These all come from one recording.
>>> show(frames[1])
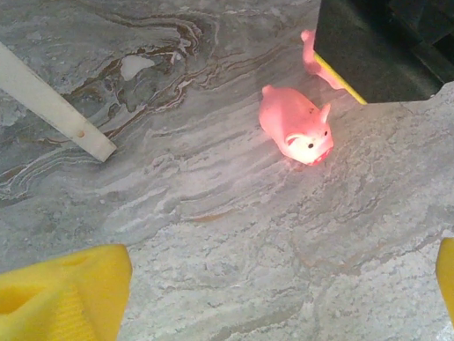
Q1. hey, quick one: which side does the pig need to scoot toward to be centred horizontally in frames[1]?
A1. Left.

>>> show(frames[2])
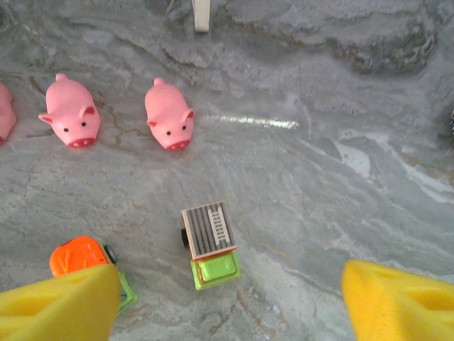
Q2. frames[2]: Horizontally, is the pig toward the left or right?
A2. Left.

